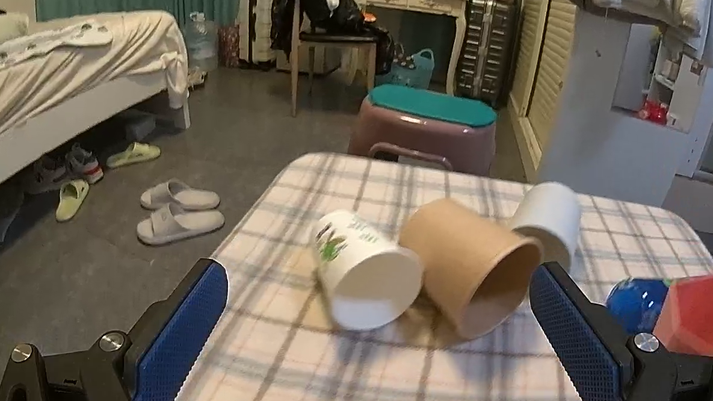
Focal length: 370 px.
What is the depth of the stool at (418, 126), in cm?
86.2
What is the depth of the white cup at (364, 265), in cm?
26.1
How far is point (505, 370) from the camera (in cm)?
23.0
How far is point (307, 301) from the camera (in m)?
0.279
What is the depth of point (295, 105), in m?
1.941
